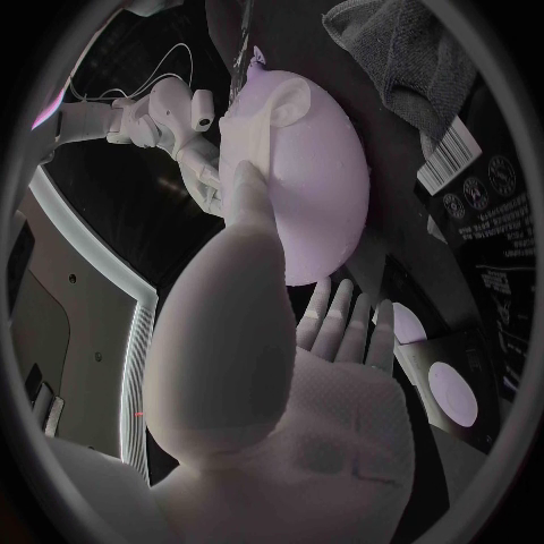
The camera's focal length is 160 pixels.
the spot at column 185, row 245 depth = 118 centimetres
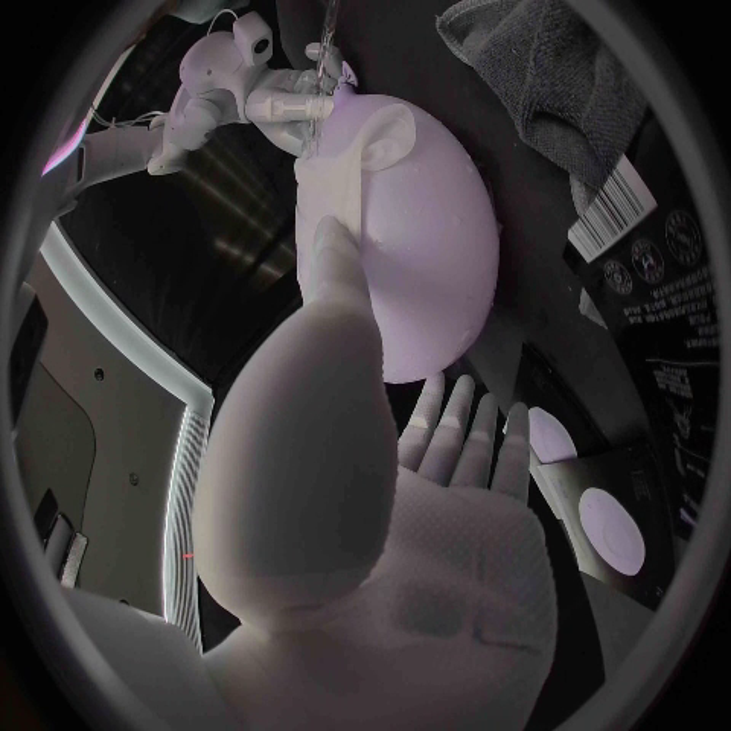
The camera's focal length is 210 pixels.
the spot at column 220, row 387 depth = 136 centimetres
